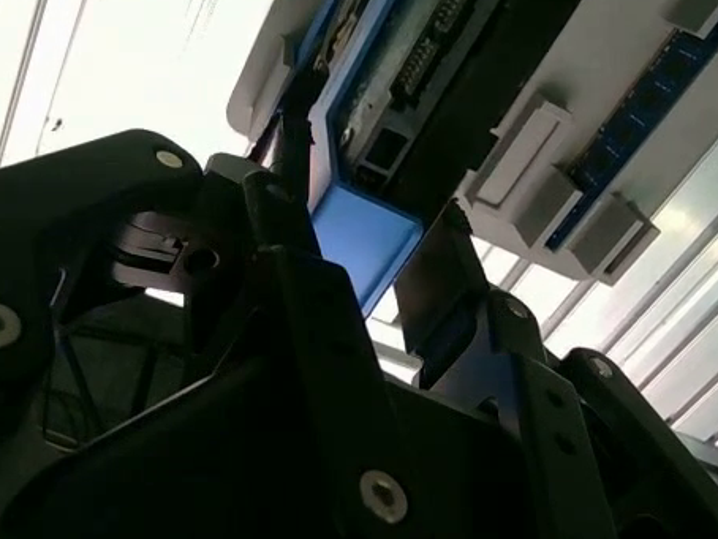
Q: Which of the spot at (445, 448) and the spot at (468, 312) is the camera farther from?
A: The spot at (468, 312), I'd say.
Q: Which of the spot at (714, 286) and the spot at (396, 220) is the camera farther from?
A: The spot at (714, 286), I'd say.
Q: Which of the spot at (589, 231) and the spot at (225, 203) is the camera farther from?
A: The spot at (589, 231), I'd say.
Q: Which of the disk near (448, 8) and the spot at (48, 280) is the camera farther from?
A: The disk near (448, 8), I'd say.
